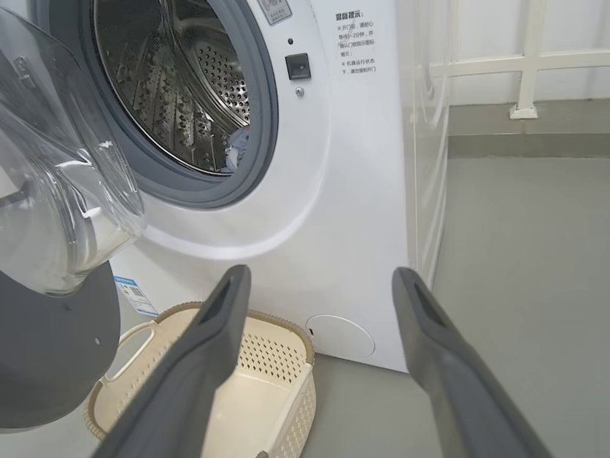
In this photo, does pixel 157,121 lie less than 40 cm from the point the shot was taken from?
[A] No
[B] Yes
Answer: [A] No
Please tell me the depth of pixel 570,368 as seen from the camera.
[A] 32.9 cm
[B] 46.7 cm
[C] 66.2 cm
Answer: [B] 46.7 cm
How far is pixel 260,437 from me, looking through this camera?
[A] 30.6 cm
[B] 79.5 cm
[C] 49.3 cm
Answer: [C] 49.3 cm
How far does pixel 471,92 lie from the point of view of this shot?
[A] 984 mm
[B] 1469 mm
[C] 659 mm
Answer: [A] 984 mm
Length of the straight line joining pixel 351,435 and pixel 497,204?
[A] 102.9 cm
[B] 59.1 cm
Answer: [B] 59.1 cm
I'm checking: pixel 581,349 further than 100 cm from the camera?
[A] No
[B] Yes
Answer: [A] No
